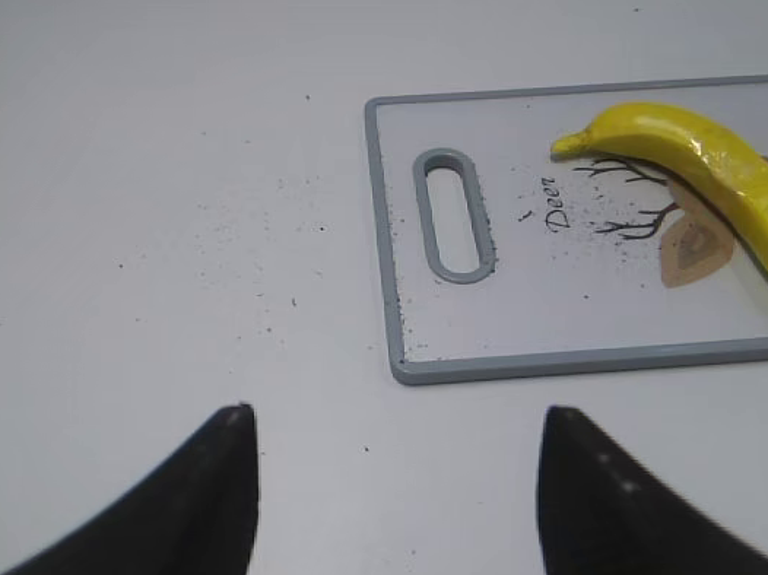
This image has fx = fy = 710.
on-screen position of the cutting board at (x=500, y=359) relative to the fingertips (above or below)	Above
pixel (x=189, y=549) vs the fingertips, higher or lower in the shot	Lower
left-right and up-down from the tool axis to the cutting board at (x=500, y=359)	Right: 0.056 meters / down: 0.105 meters
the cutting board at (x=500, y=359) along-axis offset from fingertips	0.237 meters
